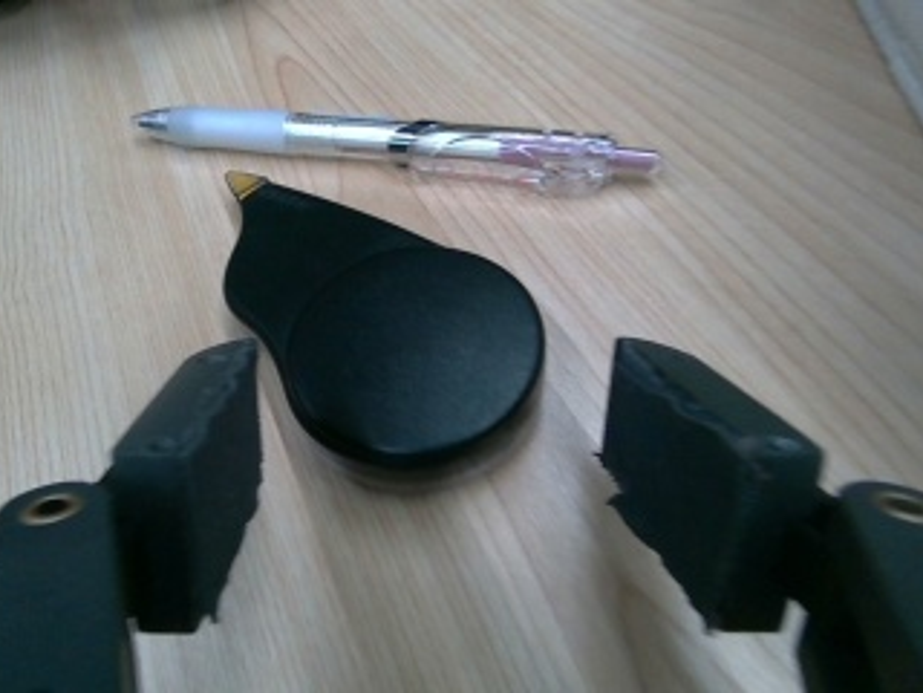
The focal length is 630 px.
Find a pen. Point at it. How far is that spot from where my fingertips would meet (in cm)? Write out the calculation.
Where the fingertips would meet: pixel (432, 382), depth: about 11.2 cm
Pen: pixel (561, 163), depth: about 14.7 cm
Ahead = object depth - fingertip depth = 14.7 - 11.2 = 3.5 cm
Right of the fingertips: about 3.3 cm
Down from the fingertips: about -5.0 cm
Straight-line distance = sqrt(ahead^2 + right^2 + down^2) = sqrt(3.5^2 + 3.3^2 + (-5.0)^2) = 6.9 cm
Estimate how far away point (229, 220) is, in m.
0.166
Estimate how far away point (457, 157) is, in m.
0.158
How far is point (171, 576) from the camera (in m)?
0.066
